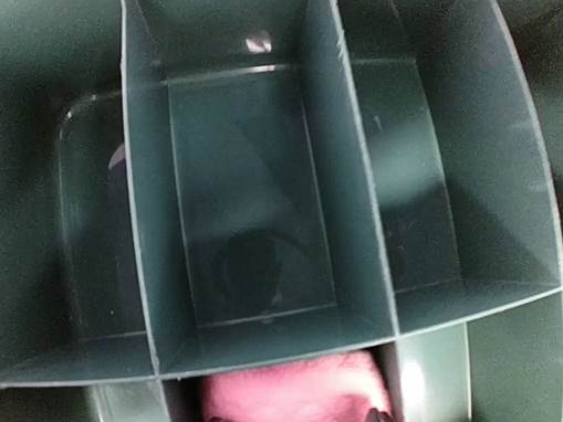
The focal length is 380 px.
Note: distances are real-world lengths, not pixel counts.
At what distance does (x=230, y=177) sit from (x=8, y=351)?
0.108m

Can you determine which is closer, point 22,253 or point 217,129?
point 22,253

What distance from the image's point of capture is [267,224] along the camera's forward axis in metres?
0.155

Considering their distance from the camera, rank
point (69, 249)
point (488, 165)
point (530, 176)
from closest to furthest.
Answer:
point (530, 176), point (488, 165), point (69, 249)

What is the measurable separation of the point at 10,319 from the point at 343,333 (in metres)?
0.107

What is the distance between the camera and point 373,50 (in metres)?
0.164

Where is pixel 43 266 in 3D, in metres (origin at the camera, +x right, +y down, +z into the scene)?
(-0.093, 0.021, 0.128)

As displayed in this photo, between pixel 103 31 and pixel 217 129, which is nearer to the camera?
pixel 103 31

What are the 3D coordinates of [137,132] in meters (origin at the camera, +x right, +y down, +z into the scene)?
(-0.039, -0.022, 0.097)

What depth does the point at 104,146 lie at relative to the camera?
15.5cm

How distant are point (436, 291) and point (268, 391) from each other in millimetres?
87

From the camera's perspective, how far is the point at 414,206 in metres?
0.161

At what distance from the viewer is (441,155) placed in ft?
0.533

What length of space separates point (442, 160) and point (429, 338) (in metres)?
0.081

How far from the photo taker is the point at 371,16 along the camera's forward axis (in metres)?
0.137

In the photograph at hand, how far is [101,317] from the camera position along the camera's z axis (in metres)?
0.146

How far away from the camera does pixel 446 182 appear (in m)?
0.163

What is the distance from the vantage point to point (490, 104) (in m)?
0.119

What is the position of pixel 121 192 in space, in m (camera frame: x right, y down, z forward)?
(-0.069, -0.008, 0.153)

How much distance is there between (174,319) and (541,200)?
0.395 feet

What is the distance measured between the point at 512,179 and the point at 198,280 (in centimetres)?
12.5

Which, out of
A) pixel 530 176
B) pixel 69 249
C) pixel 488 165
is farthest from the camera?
pixel 69 249
